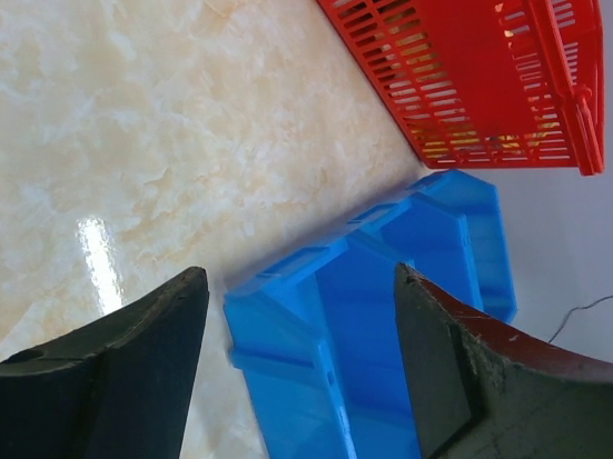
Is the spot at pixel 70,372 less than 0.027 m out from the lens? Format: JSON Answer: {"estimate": false}
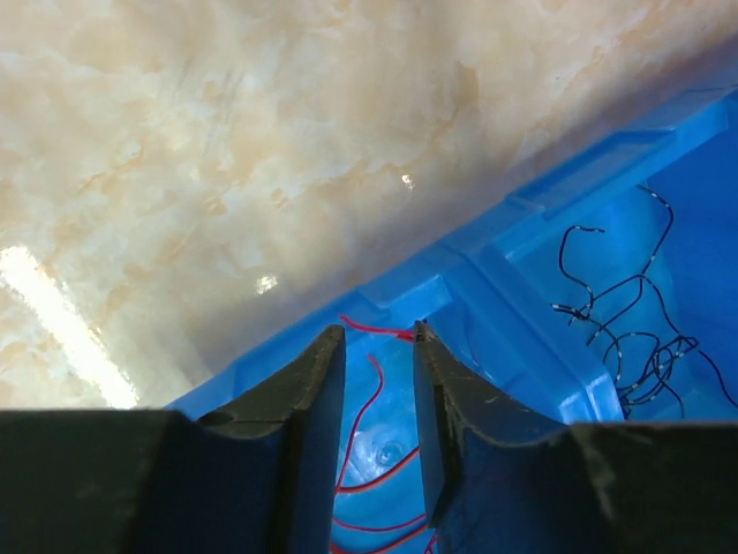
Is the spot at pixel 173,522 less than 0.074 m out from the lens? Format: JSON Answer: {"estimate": true}
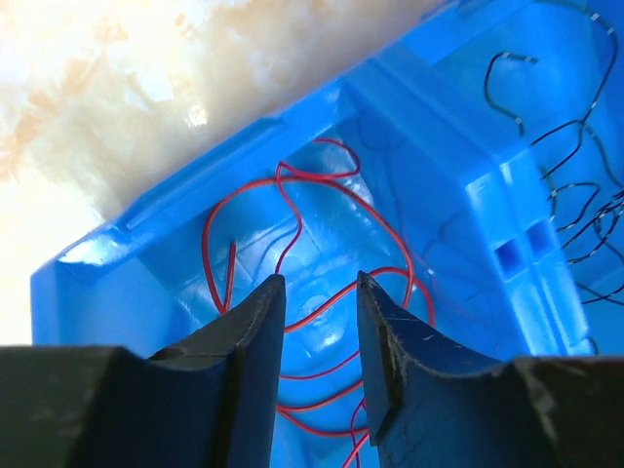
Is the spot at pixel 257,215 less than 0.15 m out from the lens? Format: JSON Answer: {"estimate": false}
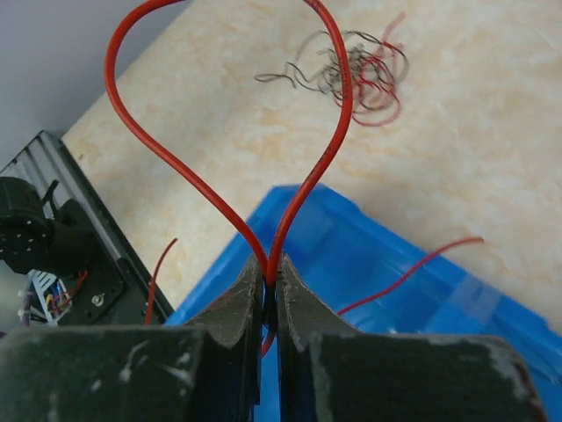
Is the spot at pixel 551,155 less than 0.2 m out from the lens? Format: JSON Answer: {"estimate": false}
